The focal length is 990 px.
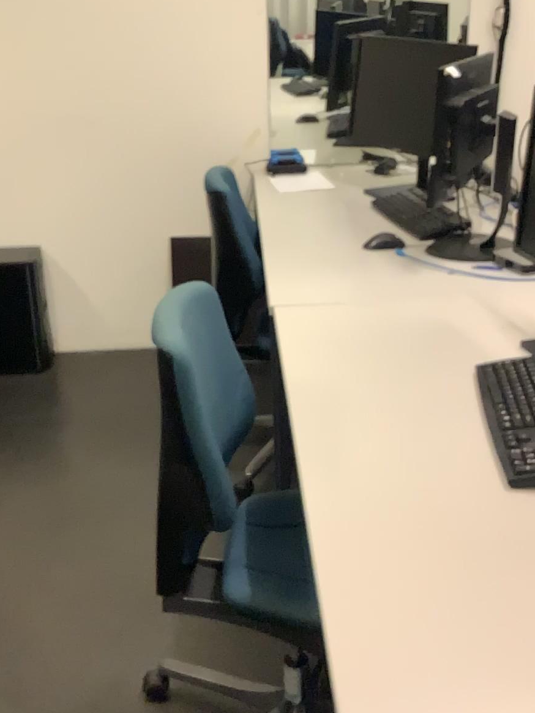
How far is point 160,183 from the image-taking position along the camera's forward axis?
12.6ft

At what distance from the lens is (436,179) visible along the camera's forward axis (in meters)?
3.26

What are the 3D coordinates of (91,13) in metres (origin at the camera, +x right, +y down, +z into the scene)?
(-0.65, -1.26, 3.57)

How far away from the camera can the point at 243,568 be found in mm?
1794

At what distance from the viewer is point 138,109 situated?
372 cm

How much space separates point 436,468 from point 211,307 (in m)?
0.52

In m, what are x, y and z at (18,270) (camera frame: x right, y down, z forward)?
(-0.94, -0.32, 3.70)

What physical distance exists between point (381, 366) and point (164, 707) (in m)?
0.87

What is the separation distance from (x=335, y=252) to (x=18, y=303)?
152 cm

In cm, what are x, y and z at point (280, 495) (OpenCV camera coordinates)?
(3, 30, 211)

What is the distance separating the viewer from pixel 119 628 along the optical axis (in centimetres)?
238

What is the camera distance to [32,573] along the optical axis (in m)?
2.60

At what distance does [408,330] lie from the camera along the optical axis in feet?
7.08

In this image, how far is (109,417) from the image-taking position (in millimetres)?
3476

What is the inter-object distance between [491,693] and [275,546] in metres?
0.79

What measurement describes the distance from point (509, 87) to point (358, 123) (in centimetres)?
75

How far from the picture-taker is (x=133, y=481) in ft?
10.00
